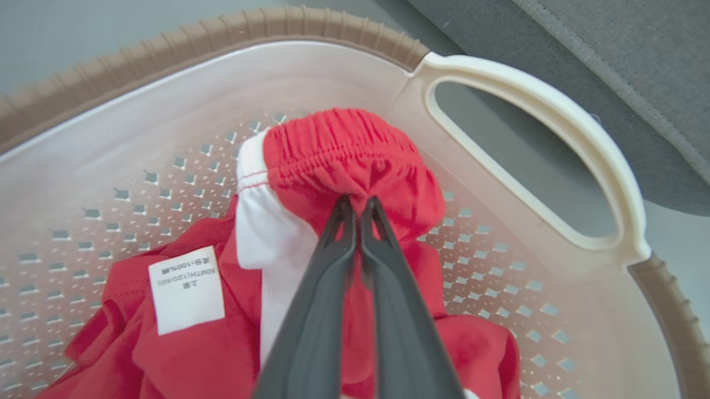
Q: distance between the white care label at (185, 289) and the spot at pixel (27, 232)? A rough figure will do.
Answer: 0.05 metres
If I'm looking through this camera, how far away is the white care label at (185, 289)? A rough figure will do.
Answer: 0.12 metres
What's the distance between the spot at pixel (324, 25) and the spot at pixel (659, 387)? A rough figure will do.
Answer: 0.19 metres
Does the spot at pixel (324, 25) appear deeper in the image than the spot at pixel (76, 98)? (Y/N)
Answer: Y
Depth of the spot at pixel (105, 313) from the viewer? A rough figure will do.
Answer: 0.13 metres
